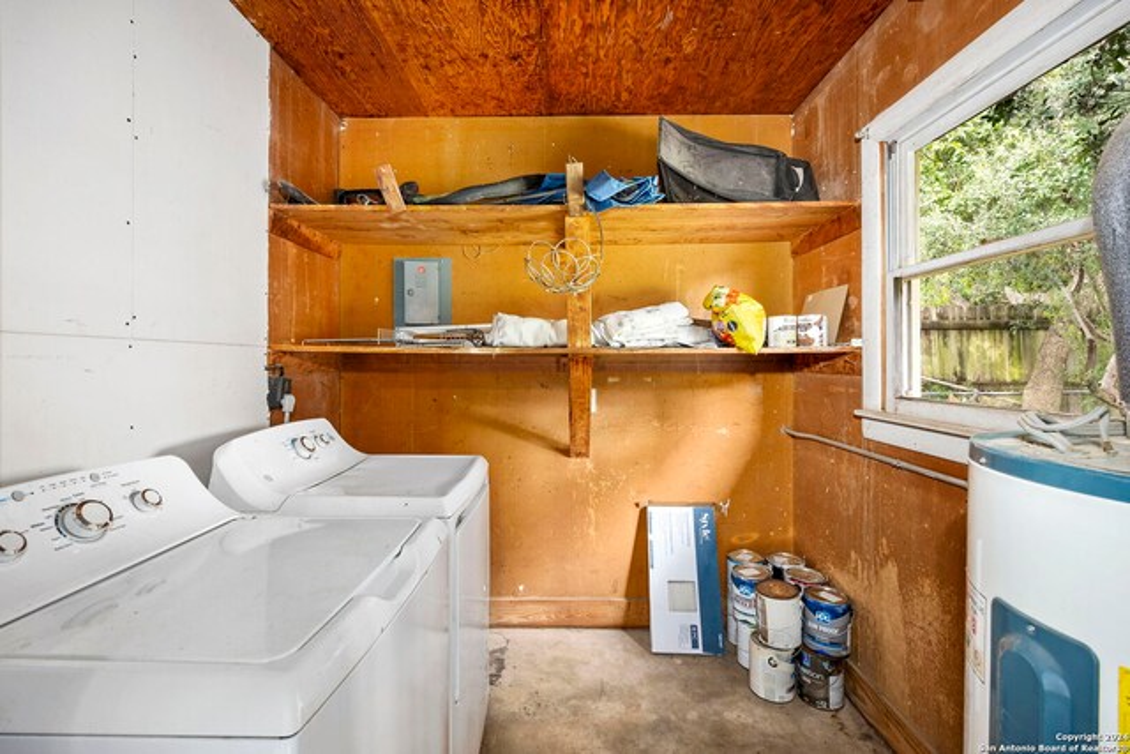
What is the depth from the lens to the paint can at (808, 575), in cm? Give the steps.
Opposite edges: (783, 578), (827, 578)
Physical span across the line of sight ≈ 16.8 cm
Apparent span = 827 − 783 = 44 px
Focal length ≈ 460 px
Depth = focal length × physical span ÷ apparent span = 460 × 16.8 ÷ 44 = 175.6 cm
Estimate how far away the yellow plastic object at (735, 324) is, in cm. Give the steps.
Opposite edges: (734, 288), (735, 348)
Physical span across the line of sight ≈ 19.9 cm
Apparent span = √((735 − 734)² + (348 − 288)²) = 60 px
Depth = focal length × physical span ÷ apparent span = 460 × 19.9 ÷ 60 = 152.6 cm
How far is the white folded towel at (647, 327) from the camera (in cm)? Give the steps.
Opposite edges: (593, 336), (690, 318)
Physical span across the line of sight ≈ 35.6 cm
Apparent span = √((690 − 593)² + (336 − 318)²) = 99 px
Depth = focal length × physical span ÷ apparent span = 460 × 35.6 ÷ 99 = 165.4 cm
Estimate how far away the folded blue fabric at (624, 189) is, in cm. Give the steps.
Opposite edges: (584, 193), (659, 183)
Physical span across the line of sight ≈ 26.1 cm
Apparent span = √((659 − 584)² + (193 − 183)²) = 76 px
Depth = focal length × physical span ÷ apparent span = 460 × 26.1 ÷ 76 = 158.0 cm
